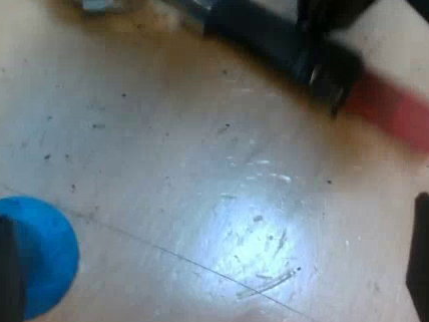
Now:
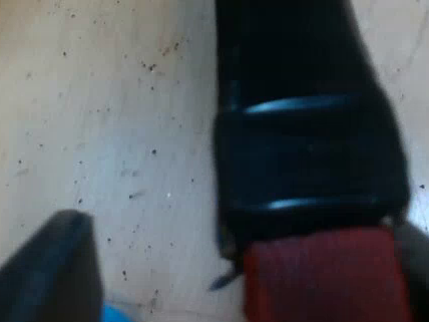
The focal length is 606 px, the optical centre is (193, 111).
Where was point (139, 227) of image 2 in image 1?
[95, 152]
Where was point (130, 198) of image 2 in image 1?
[94, 127]
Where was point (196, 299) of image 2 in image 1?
[128, 222]
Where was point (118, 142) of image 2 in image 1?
[95, 79]
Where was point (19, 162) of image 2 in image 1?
[3, 70]
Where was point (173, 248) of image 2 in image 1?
[120, 177]
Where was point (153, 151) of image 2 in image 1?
[123, 95]
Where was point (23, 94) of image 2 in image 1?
[20, 15]
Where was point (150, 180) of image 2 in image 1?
[115, 117]
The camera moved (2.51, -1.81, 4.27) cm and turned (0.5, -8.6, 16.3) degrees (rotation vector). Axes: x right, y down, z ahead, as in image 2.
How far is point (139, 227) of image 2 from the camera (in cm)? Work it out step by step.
Match in image 1: (95, 152)
Lens distortion: small
Without the rotation = (95, 152) rotated by (-0.5, 8.6, -16.3) degrees = (202, 170)
Parallax in x = 202 - 139 = 63 px
Pixels from centre = 202 - 193 = 9 px
Depth = (focal length * move right - pixels from centre * move ahead) / parallax = (606 * 2.51 - 9 * 4.27) / 63 = (1521.06 - 38.43) / 63 = 1482.63 / 63 = 23.5 cm
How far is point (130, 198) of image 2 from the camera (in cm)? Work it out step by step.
Match in image 1: (94, 127)
Lens distortion: small
Without the rotation = (94, 127) rotated by (-0.5, 8.6, -16.3) degrees = (194, 146)
Parallax in x = 194 - 130 = 64 px
Pixels from centre = 194 - 193 = 1 px
Depth = (focal length * move right - pixels from centre * move ahead) / parallax = (606 * 2.51 - 1 * 4.27) / 64 = (1521.06 - 4.27) / 64 = 1516.79 / 64 = 23.7 cm
